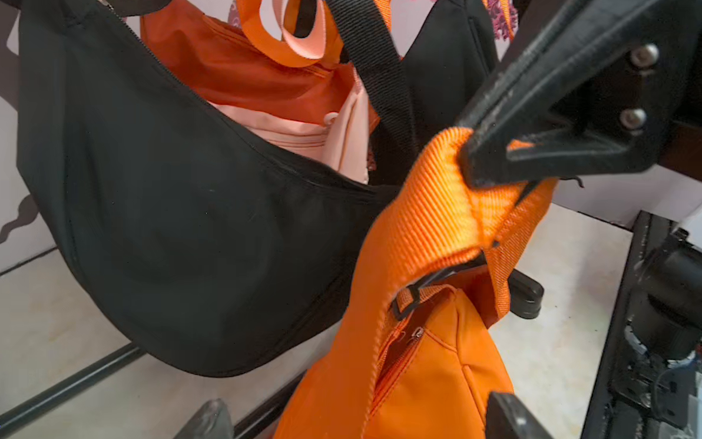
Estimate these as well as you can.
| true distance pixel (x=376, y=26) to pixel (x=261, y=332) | 20.6 centimeters |
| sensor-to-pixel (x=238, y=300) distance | 28.7 centimeters |
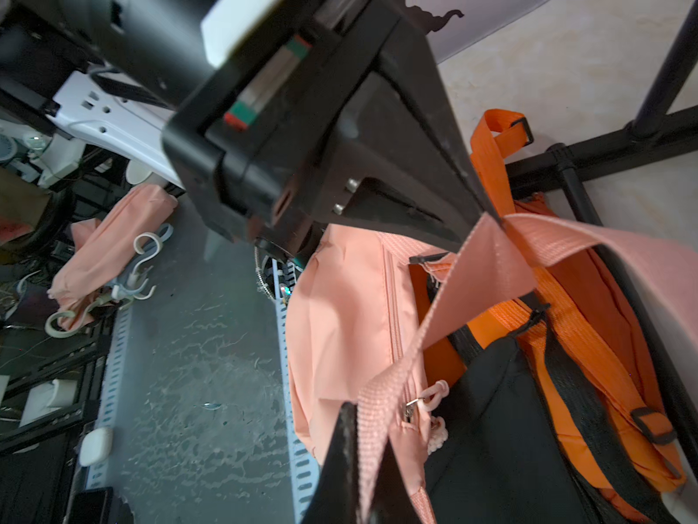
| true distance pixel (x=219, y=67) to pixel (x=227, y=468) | 46.6 centimeters |
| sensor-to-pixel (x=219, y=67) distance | 7.4 centimeters |
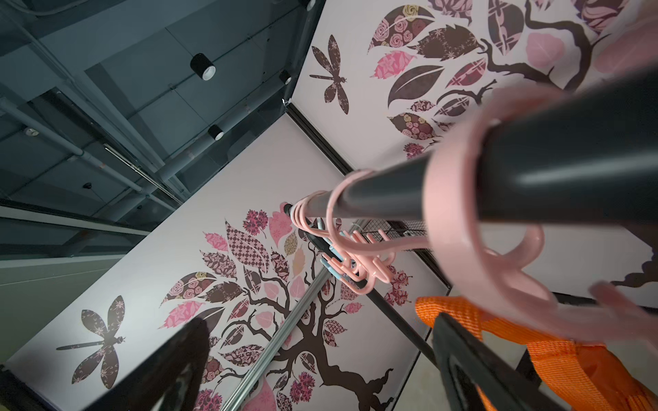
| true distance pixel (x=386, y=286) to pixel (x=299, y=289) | 35.3 centimeters |
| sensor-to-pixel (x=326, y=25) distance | 57.7 centimeters |
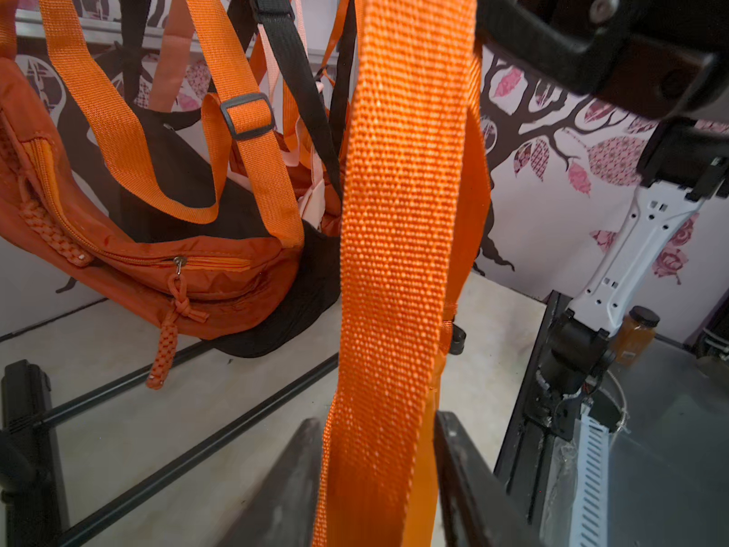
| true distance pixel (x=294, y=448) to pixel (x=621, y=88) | 14.7 centimeters |
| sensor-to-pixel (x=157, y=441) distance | 41.2 centimeters |
